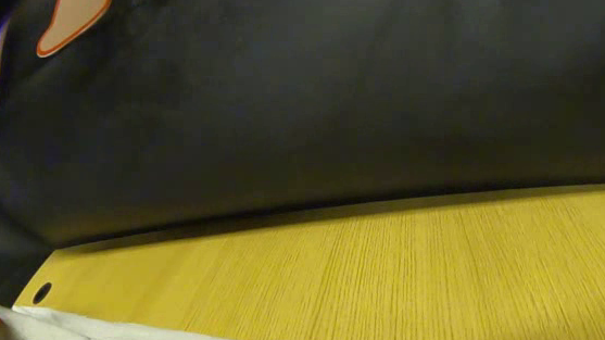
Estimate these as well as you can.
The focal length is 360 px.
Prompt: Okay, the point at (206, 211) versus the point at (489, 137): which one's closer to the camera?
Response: the point at (489, 137)

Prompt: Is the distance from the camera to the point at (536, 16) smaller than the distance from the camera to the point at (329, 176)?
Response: yes

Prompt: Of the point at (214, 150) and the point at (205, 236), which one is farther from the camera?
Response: the point at (205, 236)

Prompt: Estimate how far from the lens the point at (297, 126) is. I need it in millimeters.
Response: 344 mm

